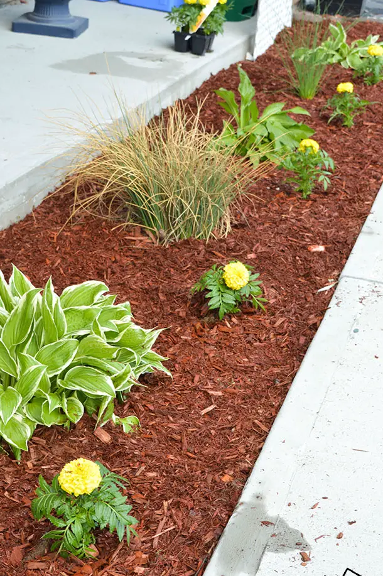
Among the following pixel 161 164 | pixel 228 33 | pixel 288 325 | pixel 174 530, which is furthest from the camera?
pixel 228 33

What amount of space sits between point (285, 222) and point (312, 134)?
0.97 m

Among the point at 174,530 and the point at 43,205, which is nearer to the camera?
the point at 174,530

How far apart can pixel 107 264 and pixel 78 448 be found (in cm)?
117

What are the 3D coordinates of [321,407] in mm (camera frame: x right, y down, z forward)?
(454, 416, 2628)

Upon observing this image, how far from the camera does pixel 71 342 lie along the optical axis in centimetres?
235

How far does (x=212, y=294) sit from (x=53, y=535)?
1.27m

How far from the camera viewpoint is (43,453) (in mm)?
2359

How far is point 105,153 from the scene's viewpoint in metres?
3.71

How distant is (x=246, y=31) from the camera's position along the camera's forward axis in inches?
275

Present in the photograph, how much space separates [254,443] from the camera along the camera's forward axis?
8.13ft

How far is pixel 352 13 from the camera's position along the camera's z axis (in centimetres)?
838

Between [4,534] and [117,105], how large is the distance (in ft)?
10.4

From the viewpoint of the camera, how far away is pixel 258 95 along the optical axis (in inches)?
221

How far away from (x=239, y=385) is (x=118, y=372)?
1.63 ft

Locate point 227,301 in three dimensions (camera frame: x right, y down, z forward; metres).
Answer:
(0.14, 0.05, 2.98)

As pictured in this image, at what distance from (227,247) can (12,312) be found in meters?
1.43

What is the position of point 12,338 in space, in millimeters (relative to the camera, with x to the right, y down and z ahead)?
(-570, 162, 2392)

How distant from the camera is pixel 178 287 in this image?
3.26 m

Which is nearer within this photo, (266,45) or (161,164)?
(161,164)

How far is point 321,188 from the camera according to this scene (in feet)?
13.9

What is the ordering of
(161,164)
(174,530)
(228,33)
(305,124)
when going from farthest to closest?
(228,33) → (305,124) → (161,164) → (174,530)

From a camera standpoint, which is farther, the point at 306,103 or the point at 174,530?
the point at 306,103
